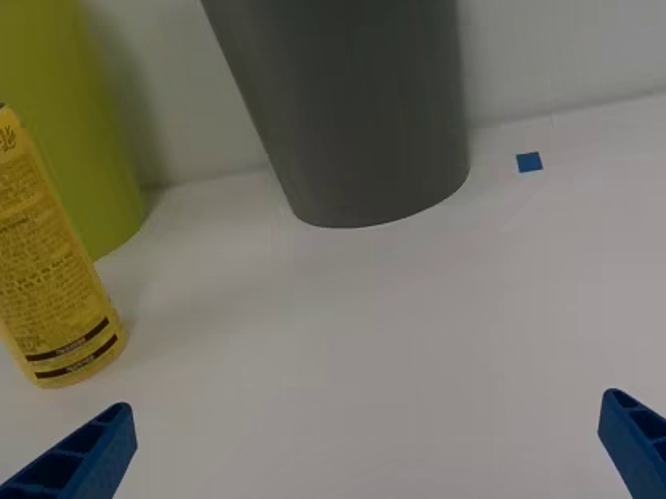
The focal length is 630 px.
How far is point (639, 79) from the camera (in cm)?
59.5
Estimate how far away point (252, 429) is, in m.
0.312
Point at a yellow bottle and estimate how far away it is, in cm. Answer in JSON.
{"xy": [44, 263], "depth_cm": 34.9}
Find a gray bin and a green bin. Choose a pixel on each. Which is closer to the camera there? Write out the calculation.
Gray bin: at (349, 63), depth ≈ 42.1 cm
Green bin: at (50, 109), depth ≈ 48.4 cm
Comparison: 42.1 < 48.4
Closer to the camera: gray bin
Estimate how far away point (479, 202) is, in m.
0.477
